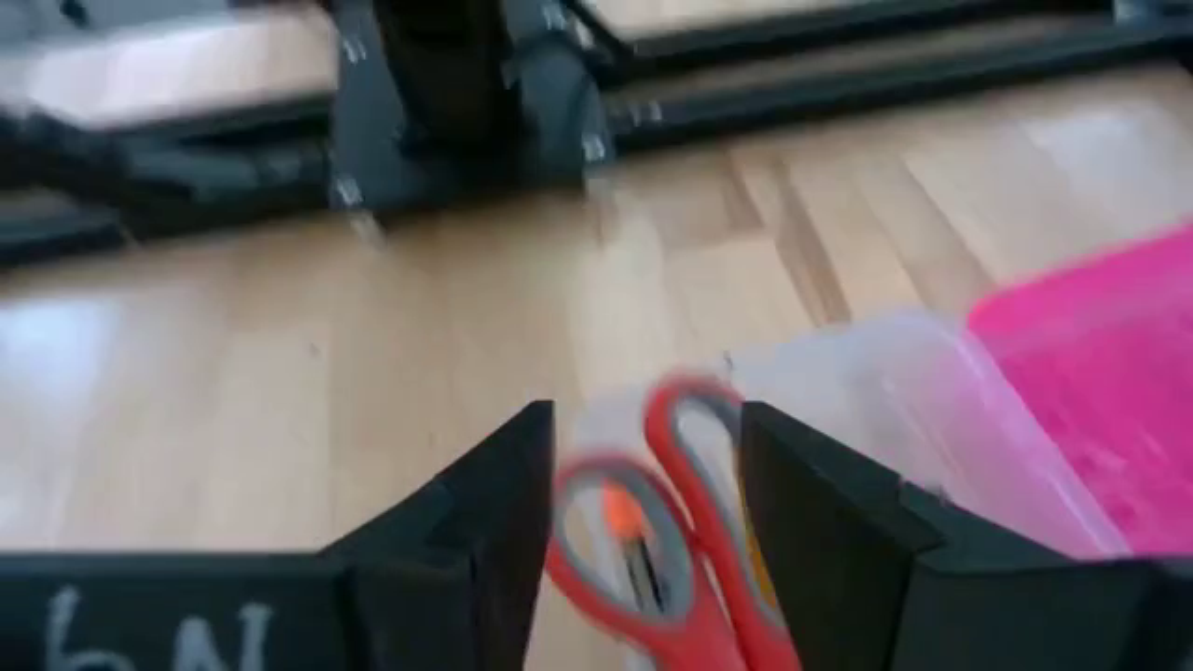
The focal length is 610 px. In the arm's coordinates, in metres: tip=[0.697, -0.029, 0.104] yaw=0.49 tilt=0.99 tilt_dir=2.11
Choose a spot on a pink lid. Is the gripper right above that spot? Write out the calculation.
Pink lid: at (1100, 355)
Going straight down, the gripper lands at: (654, 584)
Error right in the image ≈ 0.158 m
Error up in the image ≈ 0.070 m
Image right, in the arm's axes = (cos(yaw), sin(yaw)) = (cos(0.49), sin(0.49)) = (0.882, 0.471)
Image up, in the arm's axes = (-sin(yaw), cos(yaw)) = (-0.471, 0.882)
Move = error right × image right + error up × image up = 0.158 × (0.882, 0.471) + 0.070 × (-0.471, 0.882) = (0.106, 0.136) m
Goal = tip + move = (0.697, -0.029) + (0.106, 0.136) = (0.803, 0.107) m
Distance to move = √(0.106² + 0.136²) = 0.172 m
Lined up (within 0.02 m)? 0.172 ≥ 0.02, so no
